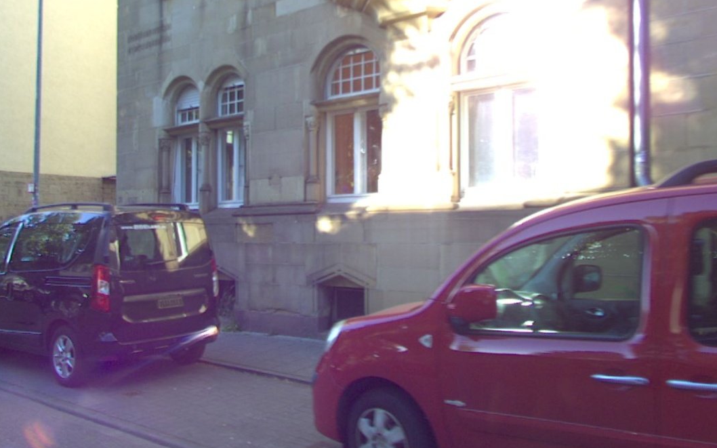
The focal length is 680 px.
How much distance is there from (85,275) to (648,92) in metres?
5.70

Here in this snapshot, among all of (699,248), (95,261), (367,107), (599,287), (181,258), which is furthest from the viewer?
(367,107)

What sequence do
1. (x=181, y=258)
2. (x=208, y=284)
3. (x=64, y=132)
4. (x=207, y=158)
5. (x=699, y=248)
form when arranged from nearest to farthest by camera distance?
(x=699, y=248) < (x=181, y=258) < (x=208, y=284) < (x=207, y=158) < (x=64, y=132)

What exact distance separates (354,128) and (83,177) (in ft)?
39.2

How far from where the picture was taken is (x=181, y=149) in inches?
438

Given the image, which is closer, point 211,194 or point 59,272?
point 59,272

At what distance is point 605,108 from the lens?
6859mm

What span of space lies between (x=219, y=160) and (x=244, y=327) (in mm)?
2649

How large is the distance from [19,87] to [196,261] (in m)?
12.5

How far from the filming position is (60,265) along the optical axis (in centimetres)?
684

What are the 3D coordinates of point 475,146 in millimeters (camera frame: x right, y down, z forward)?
(1369, -911, 8286)

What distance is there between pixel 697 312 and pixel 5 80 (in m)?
17.3

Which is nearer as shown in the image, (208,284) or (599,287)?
(599,287)

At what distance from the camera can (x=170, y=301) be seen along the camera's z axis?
6.69 m

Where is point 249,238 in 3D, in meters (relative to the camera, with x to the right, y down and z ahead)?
(-1.58, 0.20, 9.52)

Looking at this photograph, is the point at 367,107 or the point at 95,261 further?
the point at 367,107

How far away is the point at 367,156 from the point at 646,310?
5981mm

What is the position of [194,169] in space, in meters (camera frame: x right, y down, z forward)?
(-2.69, -0.87, 10.79)

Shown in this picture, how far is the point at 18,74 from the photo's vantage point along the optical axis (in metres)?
16.7

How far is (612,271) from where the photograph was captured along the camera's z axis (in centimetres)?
330

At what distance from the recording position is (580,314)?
3.41 meters

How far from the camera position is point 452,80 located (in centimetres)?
786

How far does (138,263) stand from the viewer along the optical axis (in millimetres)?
6559
